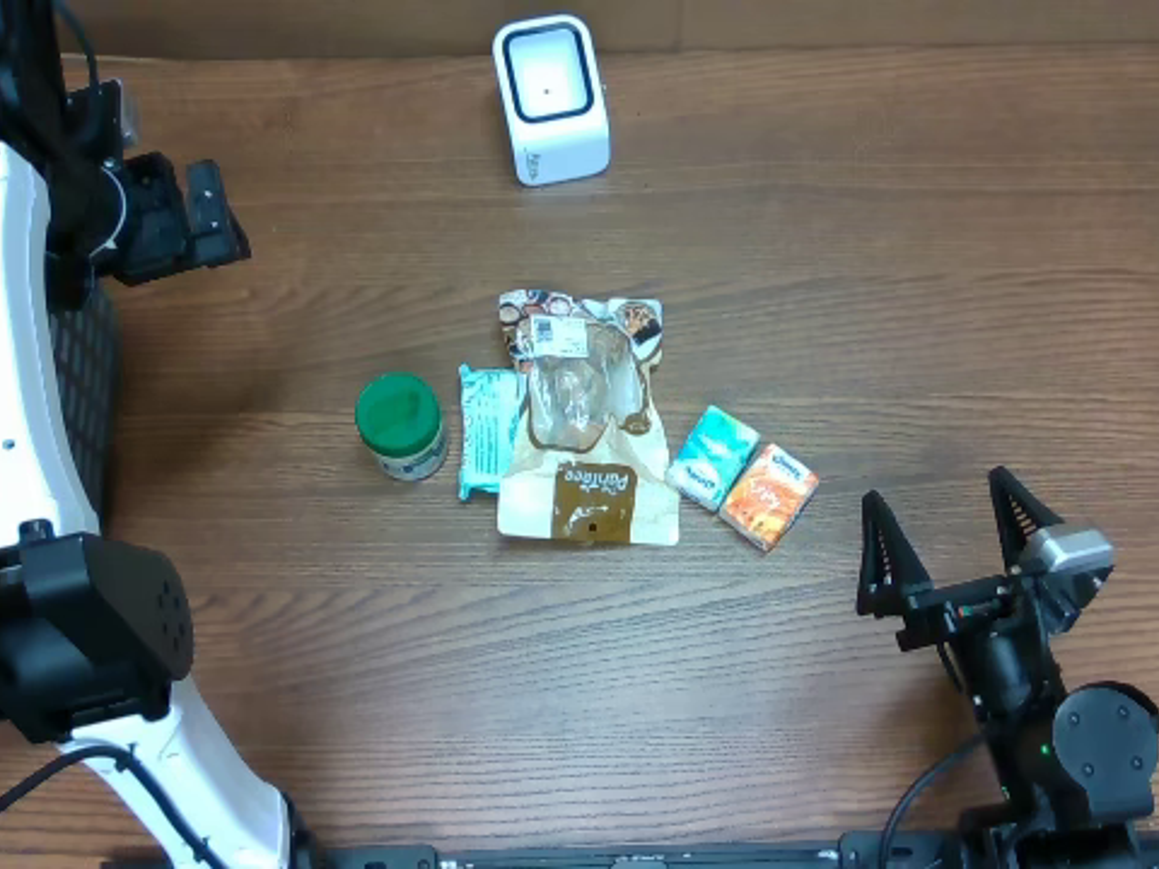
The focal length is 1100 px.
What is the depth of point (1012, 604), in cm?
67.8
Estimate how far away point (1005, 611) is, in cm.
67.5
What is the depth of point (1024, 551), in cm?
75.1
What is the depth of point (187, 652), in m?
0.532
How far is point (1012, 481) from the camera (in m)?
0.736
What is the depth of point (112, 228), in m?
0.628
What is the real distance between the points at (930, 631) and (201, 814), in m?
0.437
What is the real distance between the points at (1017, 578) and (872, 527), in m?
0.117
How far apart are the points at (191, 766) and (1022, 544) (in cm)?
54.2
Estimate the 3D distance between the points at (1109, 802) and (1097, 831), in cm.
9.1
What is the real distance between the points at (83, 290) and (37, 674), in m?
0.337
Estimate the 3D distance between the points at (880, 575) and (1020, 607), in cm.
8.8
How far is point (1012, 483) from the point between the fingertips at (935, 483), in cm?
5.1
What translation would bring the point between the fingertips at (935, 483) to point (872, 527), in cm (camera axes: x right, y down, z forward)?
-4.6, 2.8, -1.6
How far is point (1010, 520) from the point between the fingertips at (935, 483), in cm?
6.1
